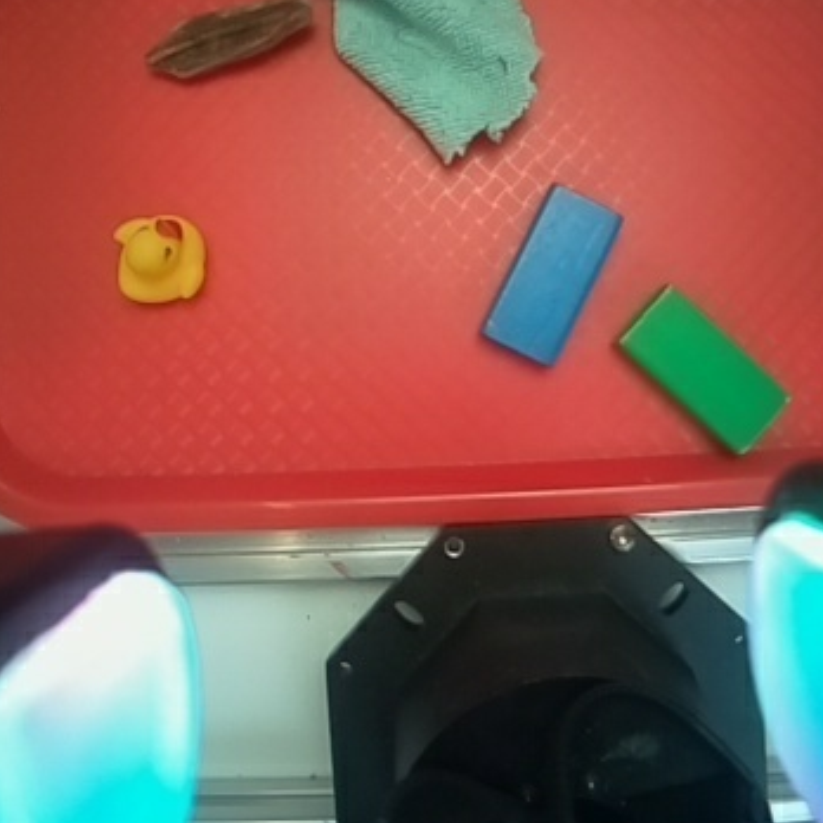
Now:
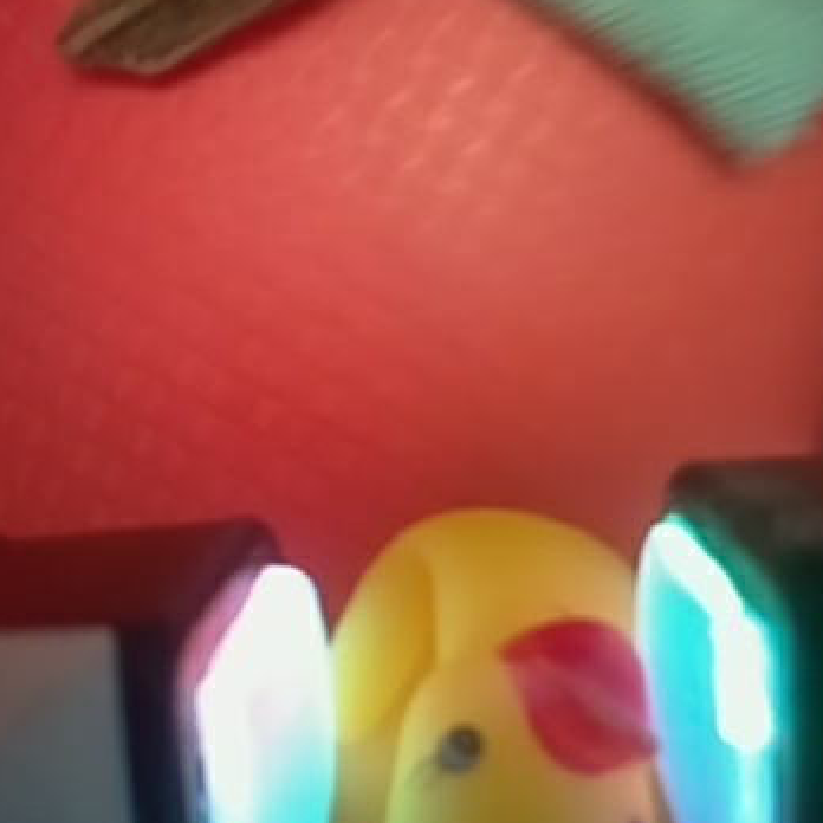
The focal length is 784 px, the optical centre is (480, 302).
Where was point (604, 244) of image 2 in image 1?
[375, 193]
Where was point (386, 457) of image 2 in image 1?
[249, 275]
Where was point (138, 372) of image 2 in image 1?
[145, 210]
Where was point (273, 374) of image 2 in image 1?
[205, 224]
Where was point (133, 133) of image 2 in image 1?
[170, 103]
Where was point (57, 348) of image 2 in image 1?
[113, 193]
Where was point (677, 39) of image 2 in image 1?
[414, 98]
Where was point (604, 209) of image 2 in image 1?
[379, 176]
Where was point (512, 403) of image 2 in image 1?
[315, 261]
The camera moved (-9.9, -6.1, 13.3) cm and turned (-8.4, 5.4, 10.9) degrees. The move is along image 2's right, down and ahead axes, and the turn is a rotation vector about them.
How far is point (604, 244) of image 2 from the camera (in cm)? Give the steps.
Match in image 1: (375, 193)
Lens distortion: small
Corrected for the turn = (375, 193) rotated by (8.4, -5.4, -10.9) degrees = (263, 100)
Parallax in x = 263 - 604 = -341 px
Pixels from centre = 263 - 480 = -217 px
Depth = (focal length * move right - pixels from centre * move ahead) / parallax = (784 * (-9.9) - (-217) * 13.3) / (-341) = (-7761.6 - (-2886.1)) / (-341) = -4875.5 / (-341) = 14.3 cm
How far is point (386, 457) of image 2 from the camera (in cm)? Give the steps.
Match in image 1: (249, 275)
Lens distortion: small
Corrected for the turn = (249, 275) rotated by (8.4, -5.4, -10.9) degrees = (151, 210)
Parallax in y = 210 - 457 = -247 px
Pixels from centre = 210 - 302 = -92 px
Depth = (focal length * move down - pixels from centre * move ahead) / parallax = (784 * (-6.1) - (-92) * 13.3) / (-247) = (-4782.4 - (-1223.6)) / (-247) = -3558.8 / (-247) = 14.4 cm
